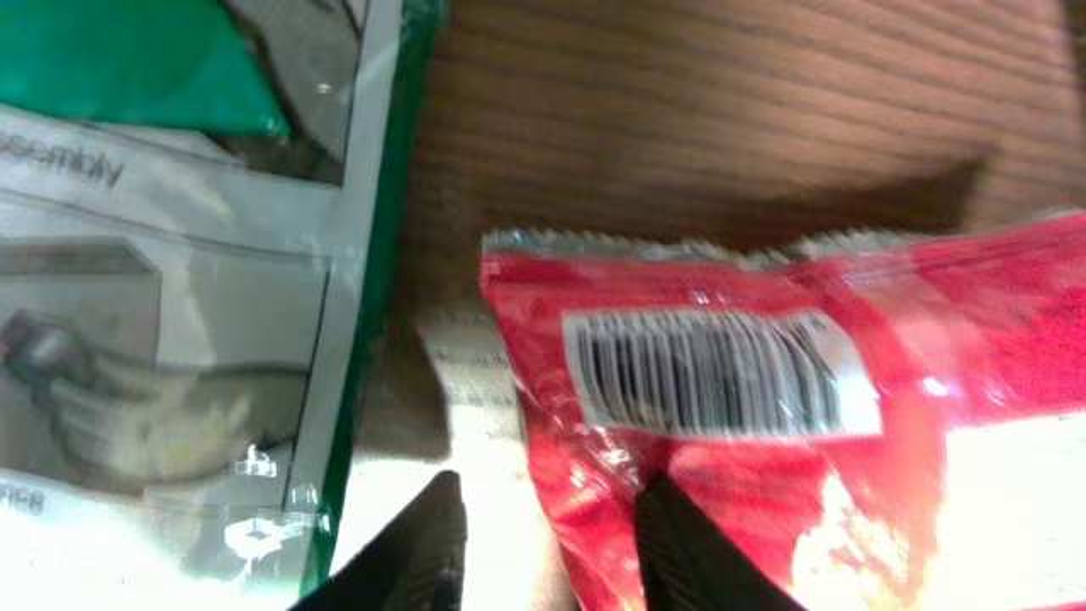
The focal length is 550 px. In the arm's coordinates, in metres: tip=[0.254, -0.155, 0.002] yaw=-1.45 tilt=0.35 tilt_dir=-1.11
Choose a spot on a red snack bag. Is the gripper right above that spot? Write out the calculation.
Red snack bag: at (842, 389)
Spot straight below the gripper: (540, 502)
Offset right in the picture: about 0.043 m
Offset up in the picture: about 0.024 m
Picture right, in the arm's axes = (cos(yaw), sin(yaw)) = (cos(-1.45), sin(-1.45)) = (0.121, -0.993)
Picture up, in the arm's axes = (-sin(yaw), cos(yaw)) = (0.993, 0.121)
Move = offset right * picture right + offset up * picture up = 0.043 * (0.121, -0.993) + 0.024 * (0.993, 0.121) = (0.029, -0.040) m
Target = tip + move = (0.254, -0.155) + (0.029, -0.040) = (0.283, -0.195) m
Length of the move = sqrt(0.029^2 + (-0.040)^2) = 0.049 m
Lined up (within 0.02 m)? 0.049 >= 0.02, so no
